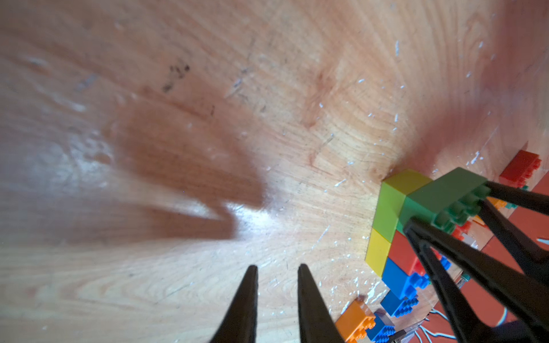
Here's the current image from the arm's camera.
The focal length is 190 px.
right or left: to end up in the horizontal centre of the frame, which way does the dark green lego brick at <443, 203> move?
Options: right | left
left
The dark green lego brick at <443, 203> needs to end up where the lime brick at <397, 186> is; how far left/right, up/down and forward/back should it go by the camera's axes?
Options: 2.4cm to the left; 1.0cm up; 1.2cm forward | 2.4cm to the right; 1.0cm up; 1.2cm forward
2.4cm to the left; 1.0cm up; 1.2cm forward
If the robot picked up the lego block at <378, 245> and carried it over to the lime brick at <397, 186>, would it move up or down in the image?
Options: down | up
up
